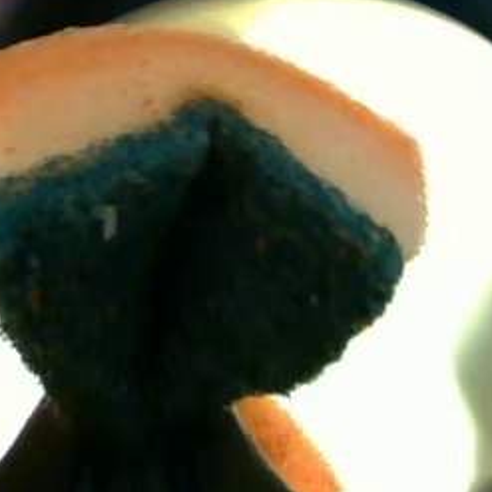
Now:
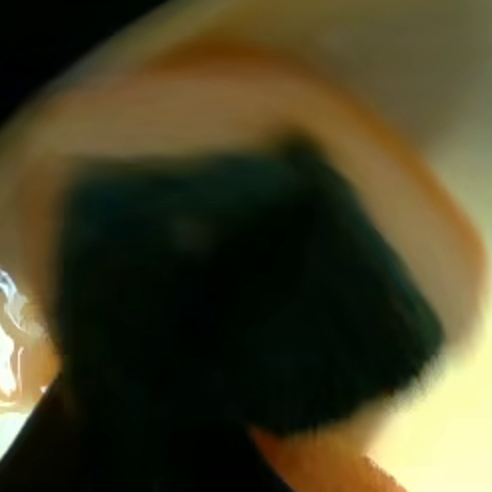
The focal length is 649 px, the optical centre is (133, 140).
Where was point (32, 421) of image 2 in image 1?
on the gripper
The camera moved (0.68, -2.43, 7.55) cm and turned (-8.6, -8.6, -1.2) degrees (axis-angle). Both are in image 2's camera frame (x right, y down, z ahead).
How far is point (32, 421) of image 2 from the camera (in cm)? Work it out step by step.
In image 1: it moves with the camera, so can't triangulate
Depth ≈ 6.8 cm
